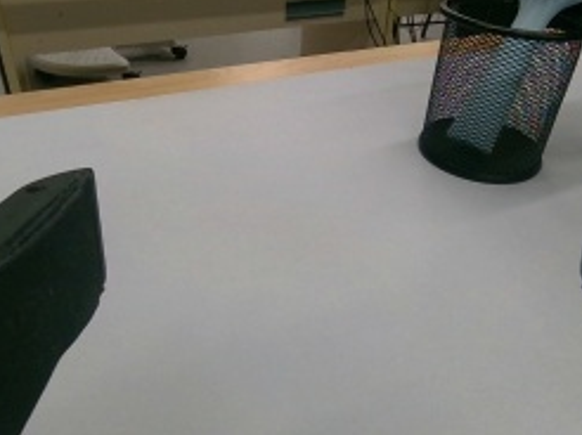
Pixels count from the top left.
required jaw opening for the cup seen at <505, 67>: 76 mm
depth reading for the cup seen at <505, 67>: 294 mm
